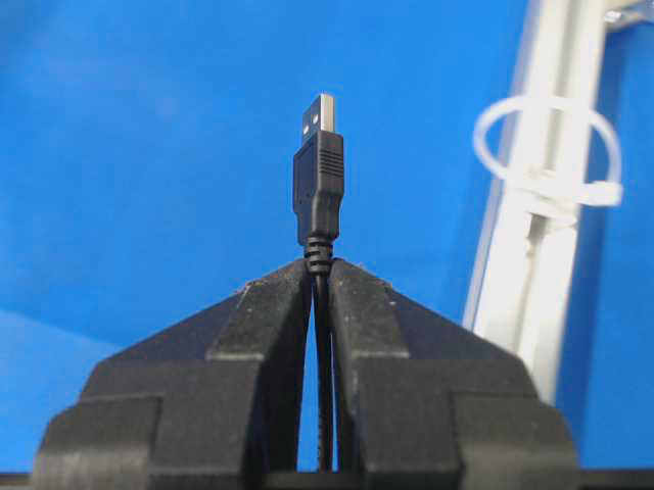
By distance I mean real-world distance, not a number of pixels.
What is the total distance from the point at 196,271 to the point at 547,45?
182mm

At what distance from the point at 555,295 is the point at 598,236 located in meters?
0.059

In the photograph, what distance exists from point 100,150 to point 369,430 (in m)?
0.250

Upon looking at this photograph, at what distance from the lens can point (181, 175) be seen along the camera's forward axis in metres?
0.285

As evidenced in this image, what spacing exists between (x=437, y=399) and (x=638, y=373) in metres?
0.213

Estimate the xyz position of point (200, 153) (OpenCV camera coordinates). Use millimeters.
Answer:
(-53, -44, 290)

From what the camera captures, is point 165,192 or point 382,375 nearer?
point 382,375

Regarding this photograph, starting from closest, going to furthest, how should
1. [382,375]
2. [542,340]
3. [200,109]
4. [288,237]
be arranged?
[382,375]
[542,340]
[288,237]
[200,109]

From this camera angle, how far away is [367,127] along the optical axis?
30.1 cm

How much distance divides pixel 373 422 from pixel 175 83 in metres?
0.267

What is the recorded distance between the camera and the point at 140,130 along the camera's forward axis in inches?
11.59

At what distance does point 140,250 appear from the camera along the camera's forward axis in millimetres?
267

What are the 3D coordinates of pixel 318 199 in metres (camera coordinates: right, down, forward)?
(-0.001, -0.013, 0.160)

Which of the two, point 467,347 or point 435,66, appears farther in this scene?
point 435,66

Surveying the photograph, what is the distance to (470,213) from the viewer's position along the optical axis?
28.3 centimetres

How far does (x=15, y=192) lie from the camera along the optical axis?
0.276 m

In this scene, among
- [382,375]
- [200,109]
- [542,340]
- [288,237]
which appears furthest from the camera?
[200,109]

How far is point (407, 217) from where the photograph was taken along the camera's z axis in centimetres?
28.1

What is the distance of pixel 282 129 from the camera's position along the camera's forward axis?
0.299 meters

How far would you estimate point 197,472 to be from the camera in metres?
0.062

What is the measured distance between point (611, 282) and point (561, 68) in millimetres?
96

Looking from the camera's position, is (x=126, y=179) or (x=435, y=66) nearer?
(x=126, y=179)

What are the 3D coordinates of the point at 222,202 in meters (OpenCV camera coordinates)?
(-0.042, -0.022, 0.279)
